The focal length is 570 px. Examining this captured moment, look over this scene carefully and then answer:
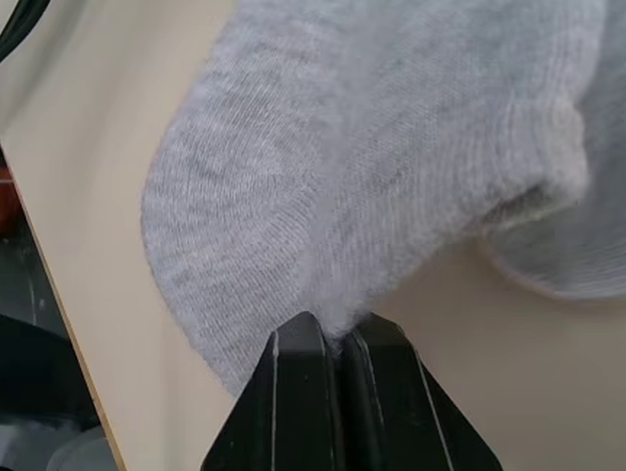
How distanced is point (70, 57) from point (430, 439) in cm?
26.5

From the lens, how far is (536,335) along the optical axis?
0.10 m

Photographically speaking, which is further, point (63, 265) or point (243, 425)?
point (63, 265)

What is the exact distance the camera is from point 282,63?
0.12m

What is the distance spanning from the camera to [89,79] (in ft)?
0.83

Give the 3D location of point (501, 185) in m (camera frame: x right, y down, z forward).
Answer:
(0.025, -0.007, 0.076)

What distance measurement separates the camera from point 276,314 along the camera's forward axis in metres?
0.10

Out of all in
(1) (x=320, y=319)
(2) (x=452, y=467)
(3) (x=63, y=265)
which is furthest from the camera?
(3) (x=63, y=265)

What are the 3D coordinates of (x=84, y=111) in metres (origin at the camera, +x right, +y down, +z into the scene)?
(-0.099, -0.054, 0.247)

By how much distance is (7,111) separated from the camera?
290 millimetres

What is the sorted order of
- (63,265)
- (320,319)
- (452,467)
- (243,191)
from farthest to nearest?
(63,265) > (243,191) > (320,319) > (452,467)

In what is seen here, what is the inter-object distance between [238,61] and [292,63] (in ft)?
0.04

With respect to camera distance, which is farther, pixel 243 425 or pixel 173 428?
pixel 173 428

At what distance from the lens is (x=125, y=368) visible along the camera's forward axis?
0.561 ft

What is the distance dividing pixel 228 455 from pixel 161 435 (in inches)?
4.04

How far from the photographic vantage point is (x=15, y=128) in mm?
280

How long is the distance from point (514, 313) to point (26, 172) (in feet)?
0.77

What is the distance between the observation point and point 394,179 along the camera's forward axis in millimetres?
86

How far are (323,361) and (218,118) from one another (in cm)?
7.0

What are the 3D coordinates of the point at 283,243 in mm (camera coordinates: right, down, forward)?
(-6, 2, 110)

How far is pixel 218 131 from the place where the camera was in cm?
12.4

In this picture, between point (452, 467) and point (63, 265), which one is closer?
point (452, 467)
